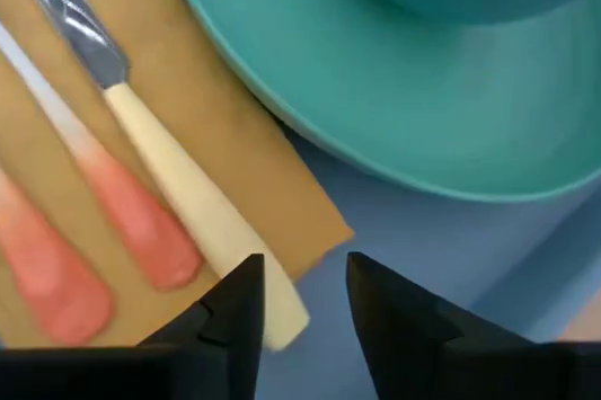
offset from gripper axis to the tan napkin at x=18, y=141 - 91 millimetres left / 34 millimetres up
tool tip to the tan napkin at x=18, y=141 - 98 millimetres
